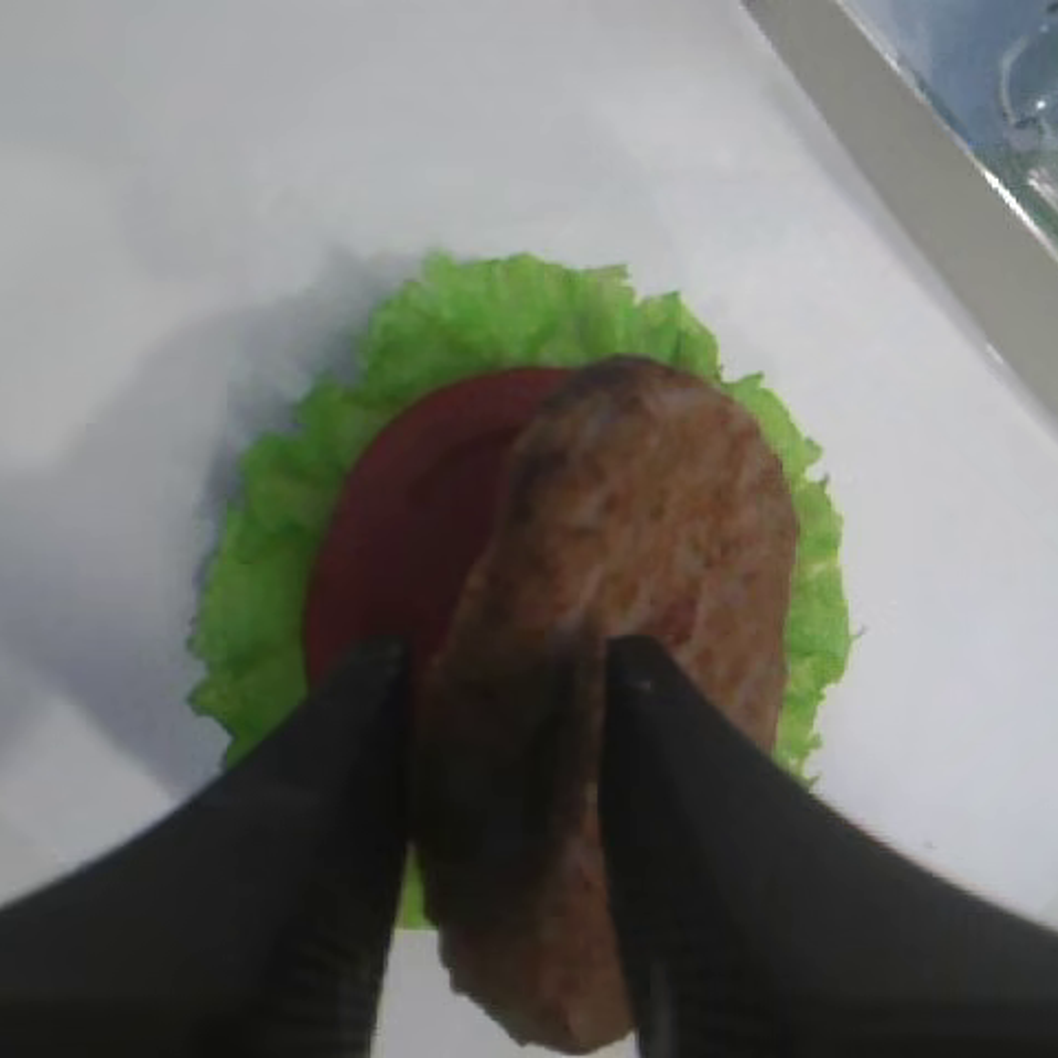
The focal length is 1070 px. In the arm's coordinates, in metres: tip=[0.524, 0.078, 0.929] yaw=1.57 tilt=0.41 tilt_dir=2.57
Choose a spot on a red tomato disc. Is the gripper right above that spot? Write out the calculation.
Red tomato disc: pixel (402, 541)
Spot straight below the gripper: (513, 793)
Gap right in the picture ≈ -0.006 m
Gap up in the picture ≈ 0.024 m
Picture right, in the arm's axes = (cos(yaw), sin(yaw)) = (cos(1.57), sin(1.57)) = (0.001, 1.000)
Picture up, in the arm's axes = (-sin(yaw), cos(yaw)) = (-1.000, 0.001)
Move = gap right × picture right + gap up × picture up = -0.006 × (0.001, 1.000) + 0.024 × (-1.000, 0.001) = (-0.024, -0.006) m
New position = tip + move = (0.524, 0.078) + (-0.024, -0.006) = (0.500, 0.072) m
Length of the move = √((-0.024)² + (-0.006)²) = 0.025 m
Lined up (within 0.02 m)? 0.025 ≥ 0.02, so no
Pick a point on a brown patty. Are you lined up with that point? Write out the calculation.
Brown patty: pixel (642, 554)
Spot straight below the gripper: (513, 793)
Gap right in the picture ≈ 0.015 m
Gap up in the picture ≈ 0.026 m
Picture right, in the arm's axes = (cos(yaw), sin(yaw)) = (cos(1.57), sin(1.57)) = (0.001, 1.000)
Picture up, in the arm's axes = (-sin(yaw), cos(yaw)) = (-1.000, 0.001)
Move = gap right × picture right + gap up × picture up = 0.015 × (0.001, 1.000) + 0.026 × (-1.000, 0.001) = (-0.026, 0.015) m
New position = tip + move = (0.524, 0.078) + (-0.026, 0.015) = (0.498, 0.093) m
Length of the move = √((-0.026)² + 0.015²) = 0.030 m
Lined up (within 0.02 m)? 0.030 ≥ 0.02, so no
